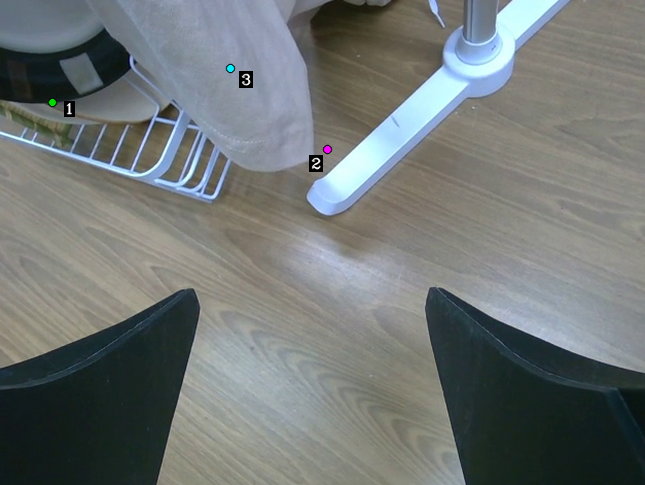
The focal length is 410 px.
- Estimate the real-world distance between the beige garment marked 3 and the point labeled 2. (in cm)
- That's roughly 19.9 cm.
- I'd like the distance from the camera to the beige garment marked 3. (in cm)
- 18.0 cm or so.
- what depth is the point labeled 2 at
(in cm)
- 37.3 cm or so.
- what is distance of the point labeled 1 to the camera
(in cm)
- 32.2 cm.
